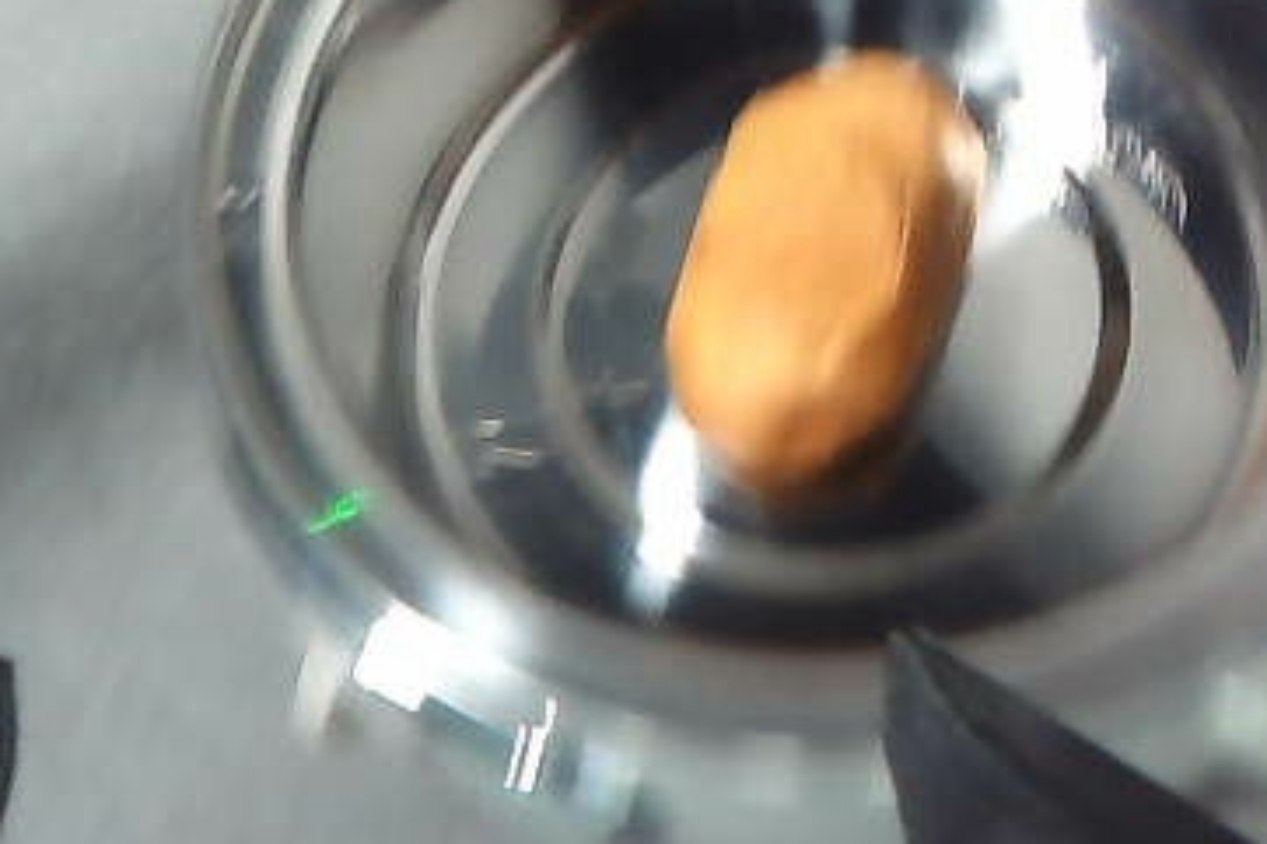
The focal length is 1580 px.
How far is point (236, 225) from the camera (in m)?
0.322
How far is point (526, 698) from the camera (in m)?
0.261
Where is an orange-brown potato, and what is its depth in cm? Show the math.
Position in the image: (820, 281)
Edges: (696, 234), (954, 311)
Apparent size = √((954 − 696)² + (311 − 234)²) = 269 px
Actual size ≈ 5.5 cm
Distance from the camera = focal length × actual size ÷ apparent size = 1580 × 5.5 ÷ 269 = 32.3 cm
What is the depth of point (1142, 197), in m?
0.355
